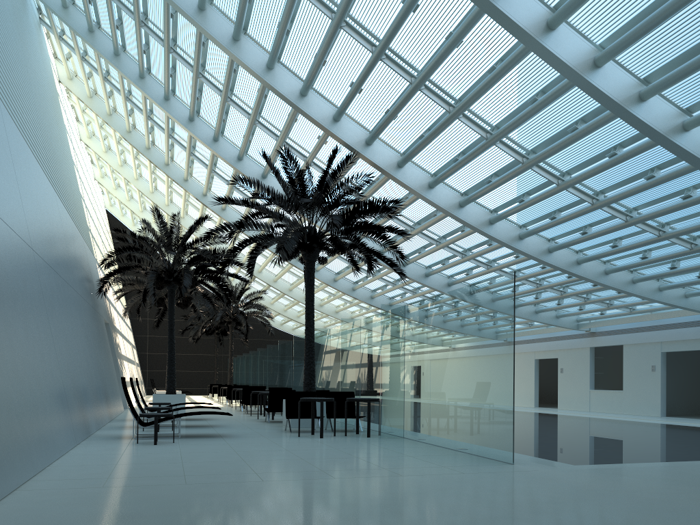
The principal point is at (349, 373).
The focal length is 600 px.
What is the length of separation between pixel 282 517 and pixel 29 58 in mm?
15707

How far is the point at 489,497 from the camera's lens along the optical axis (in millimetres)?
5741

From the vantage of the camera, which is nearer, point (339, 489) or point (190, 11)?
point (339, 489)

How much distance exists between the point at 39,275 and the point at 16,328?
9.46ft

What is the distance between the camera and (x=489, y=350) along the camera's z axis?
8748 mm

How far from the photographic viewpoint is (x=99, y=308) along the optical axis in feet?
64.5

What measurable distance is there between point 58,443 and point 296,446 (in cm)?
366

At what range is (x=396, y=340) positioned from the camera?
467 inches

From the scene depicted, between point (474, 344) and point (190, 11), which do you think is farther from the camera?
point (190, 11)

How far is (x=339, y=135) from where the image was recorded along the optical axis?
571 inches

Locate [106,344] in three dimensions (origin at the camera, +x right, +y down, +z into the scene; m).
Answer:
(-7.99, -0.96, 19.58)

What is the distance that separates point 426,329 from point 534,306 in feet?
44.6

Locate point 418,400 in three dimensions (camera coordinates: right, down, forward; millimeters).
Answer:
(1291, 504, 11196)

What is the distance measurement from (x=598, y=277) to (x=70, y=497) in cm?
1517

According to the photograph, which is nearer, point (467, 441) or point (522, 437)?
point (467, 441)

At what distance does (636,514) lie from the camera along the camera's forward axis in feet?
16.7

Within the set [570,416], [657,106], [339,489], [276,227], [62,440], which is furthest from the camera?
[570,416]

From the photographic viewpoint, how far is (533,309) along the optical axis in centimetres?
2308

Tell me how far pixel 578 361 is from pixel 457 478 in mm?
19893

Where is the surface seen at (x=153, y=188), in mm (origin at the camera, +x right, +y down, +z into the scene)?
(-9894, -9317, 30003)

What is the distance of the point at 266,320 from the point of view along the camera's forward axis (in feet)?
114

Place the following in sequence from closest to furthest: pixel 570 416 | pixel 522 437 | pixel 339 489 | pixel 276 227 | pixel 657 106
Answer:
pixel 339 489, pixel 657 106, pixel 522 437, pixel 276 227, pixel 570 416

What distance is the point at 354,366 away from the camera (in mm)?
14568
